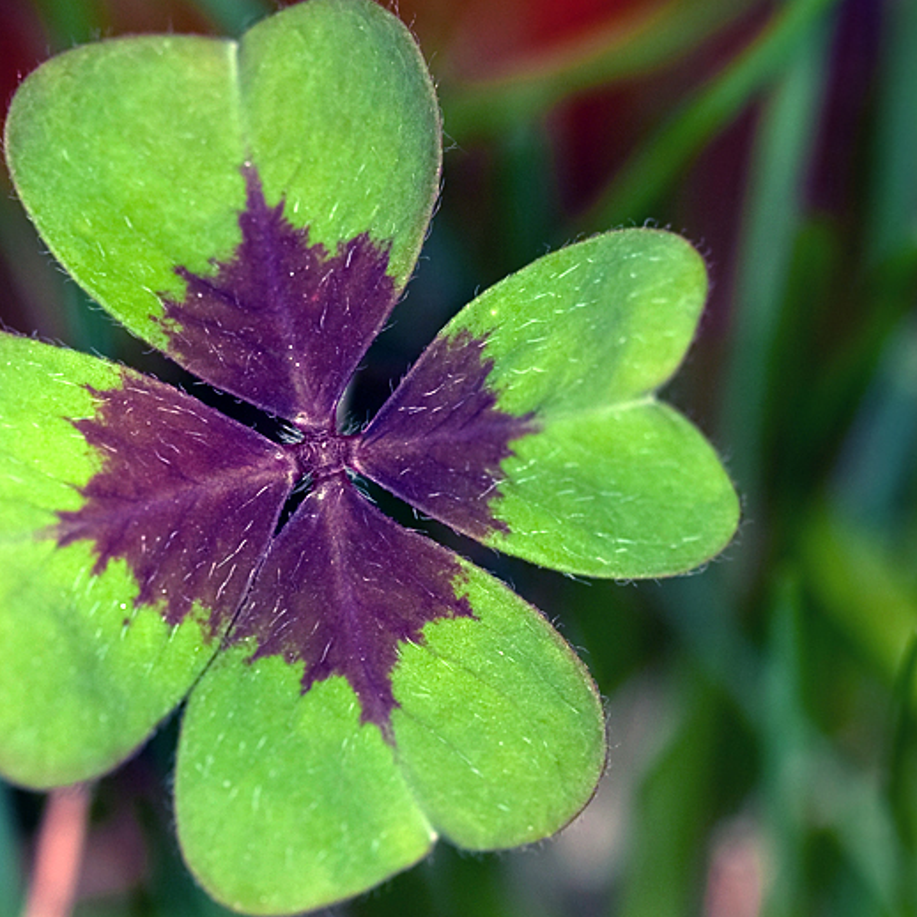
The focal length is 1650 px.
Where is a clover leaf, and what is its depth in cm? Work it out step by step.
Pixel: (289, 526)
Edges: (169, 38), (402, 866)
Span in the image = sqrt((402 - 169)^2 + (866 - 38)^2) = 860 px
True span: about 4.4 cm
Distance = focal length * true span / span in the image = 1650 * 4.4 / 860 = 8.4 cm
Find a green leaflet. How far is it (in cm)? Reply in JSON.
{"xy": [6, 569], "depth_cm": 8.0}
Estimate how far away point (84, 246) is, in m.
0.083
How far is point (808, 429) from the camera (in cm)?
12.7
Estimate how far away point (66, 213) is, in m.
0.082
